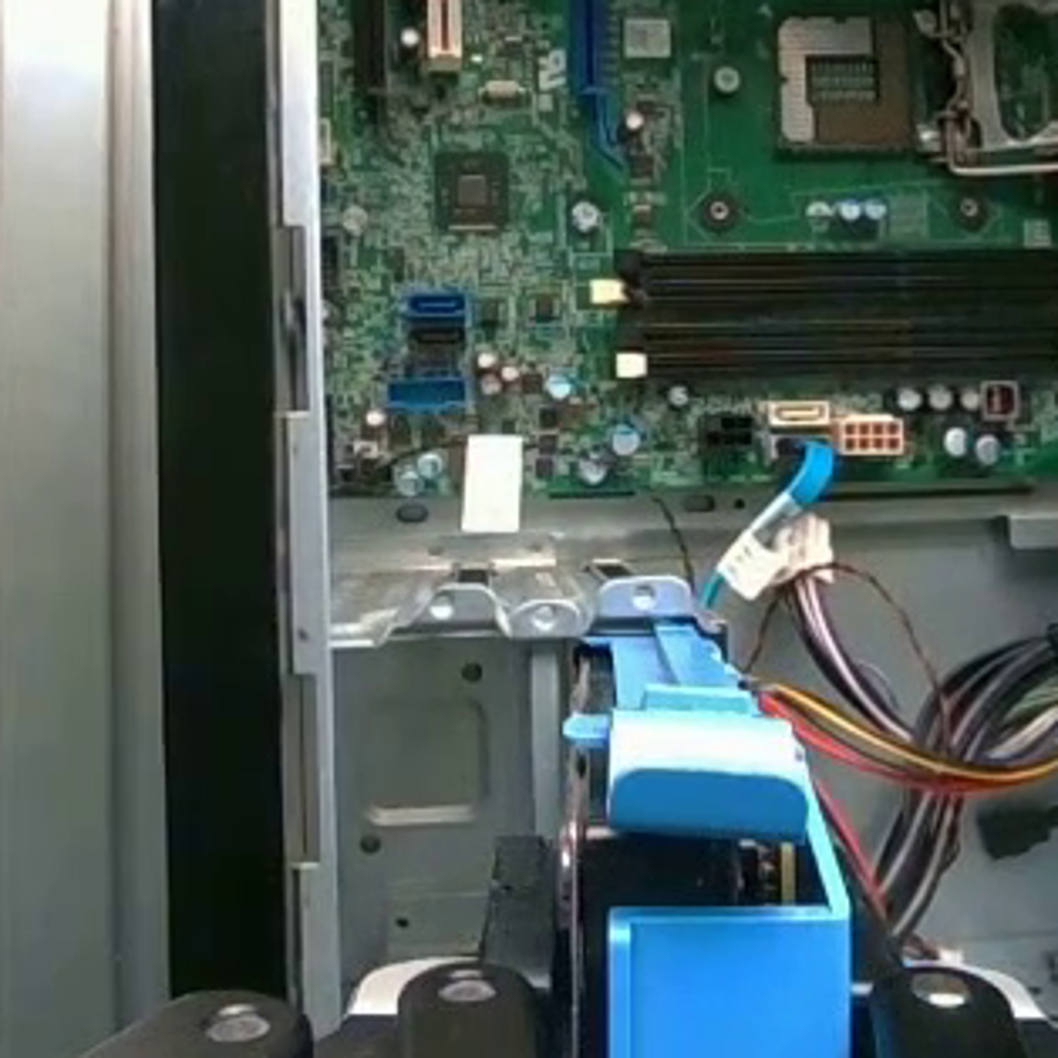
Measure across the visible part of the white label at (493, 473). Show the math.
True size ≈ 2.5 cm
Endpoints: (493, 436), (493, 534)
Size in pixels = 534 − 436 = 98 px
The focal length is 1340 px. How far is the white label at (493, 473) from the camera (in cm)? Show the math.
Depth = focal length × true size / size in pixels = 1340 × 2.5 / 98 = 34.2 cm
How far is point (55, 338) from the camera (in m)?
0.397
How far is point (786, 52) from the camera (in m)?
0.397
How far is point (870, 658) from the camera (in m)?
0.401
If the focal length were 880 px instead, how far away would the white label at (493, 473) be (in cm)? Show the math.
Depth = focal length × true size / size in pixels = 880 × 2.5 / 98 = 22.4 cm
